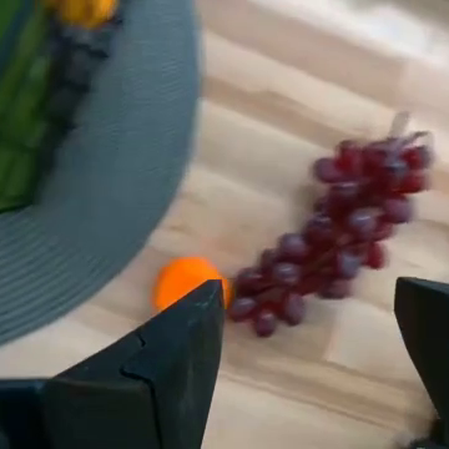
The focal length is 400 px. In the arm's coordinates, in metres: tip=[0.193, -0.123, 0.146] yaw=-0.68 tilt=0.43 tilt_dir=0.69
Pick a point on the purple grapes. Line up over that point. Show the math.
Purple grapes: pixel (348, 233)
Where the gripper would land: (271, 270)
Error right in the image ~ 0.045 m
Error up in the image ~ 0.022 m
Image right, in the arm's axes = (cos(yaw), sin(yaw)) = (cos(-0.68), sin(-0.68)) = (0.778, -0.629)
Image up, in the arm's axes = (-sin(yaw), cos(yaw)) = (0.629, 0.778)
Move = error right * image right + error up * image up = 0.045 * (0.778, -0.629) + 0.022 * (0.629, 0.778) = (0.049, -0.011) m
Target = tip + move = (0.193, -0.123) + (0.049, -0.011) = (0.242, -0.134) m
Length of the move = sqrt(0.049**2 + (-0.011)**2) = 0.050 m
Already lined up (within 0.02 m)? 0.050 >= 0.02, so no
